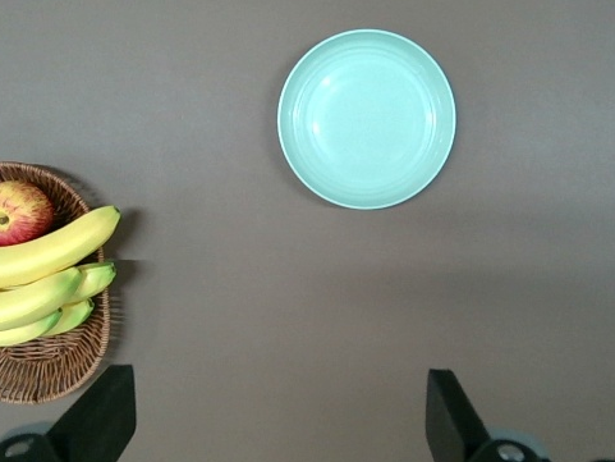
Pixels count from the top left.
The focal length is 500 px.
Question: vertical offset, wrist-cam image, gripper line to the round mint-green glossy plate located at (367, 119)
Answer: Go 12.9 cm up.

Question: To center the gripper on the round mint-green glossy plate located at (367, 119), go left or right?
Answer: right

